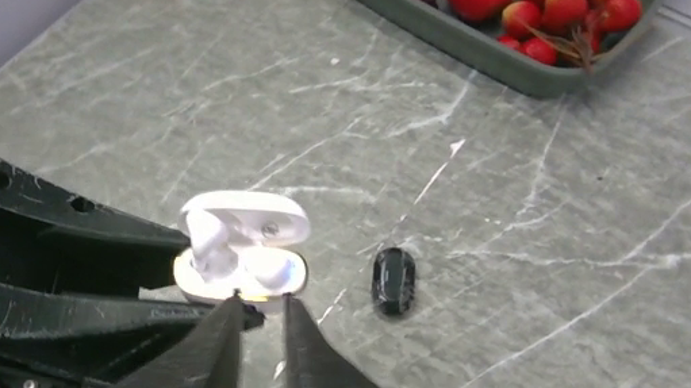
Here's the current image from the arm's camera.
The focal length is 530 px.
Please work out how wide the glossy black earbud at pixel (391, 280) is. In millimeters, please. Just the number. 40
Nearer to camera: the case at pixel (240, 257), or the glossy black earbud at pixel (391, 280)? case
